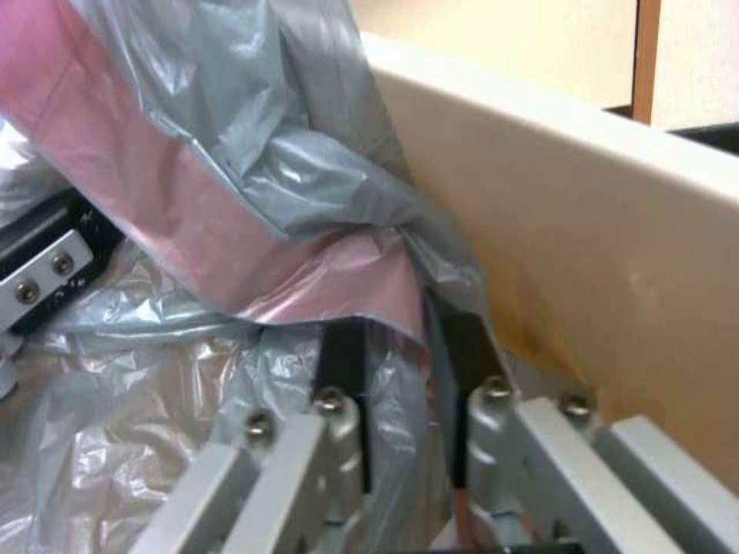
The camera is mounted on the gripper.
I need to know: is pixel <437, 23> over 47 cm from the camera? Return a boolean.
False
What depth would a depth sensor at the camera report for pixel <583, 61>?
31.5 cm.
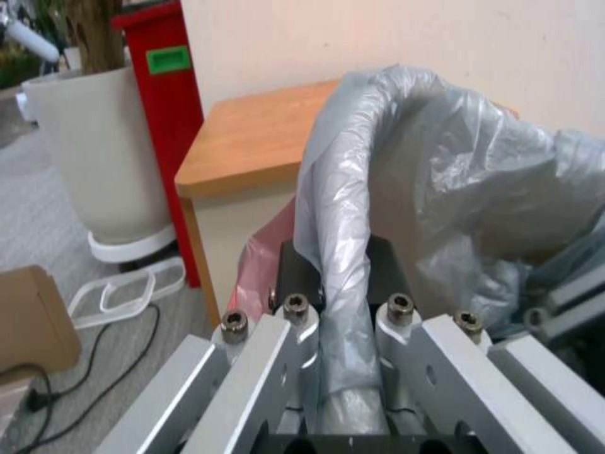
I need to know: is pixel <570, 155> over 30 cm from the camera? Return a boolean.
False
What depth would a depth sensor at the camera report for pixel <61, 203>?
153.2 cm.
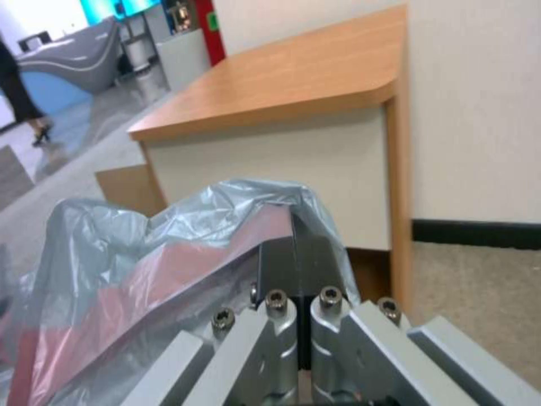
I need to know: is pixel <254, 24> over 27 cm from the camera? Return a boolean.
True
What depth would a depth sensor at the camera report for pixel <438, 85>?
57.3 cm.
